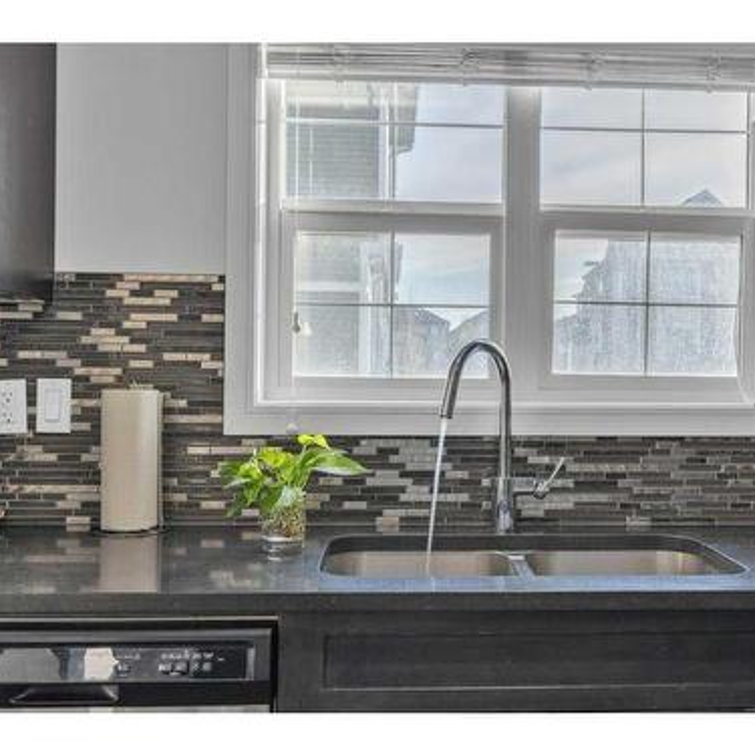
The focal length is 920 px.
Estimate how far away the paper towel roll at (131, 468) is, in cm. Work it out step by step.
Edge pixels: (132, 386), (130, 532)
Actual size ~ 33.6 cm
Size in the image = sqrt((132 - 130)**2 + (532 - 386)**2) = 146 px
Distance = focal length * actual size / size in the image = 920 * 33.6 / 146 = 211.7 cm
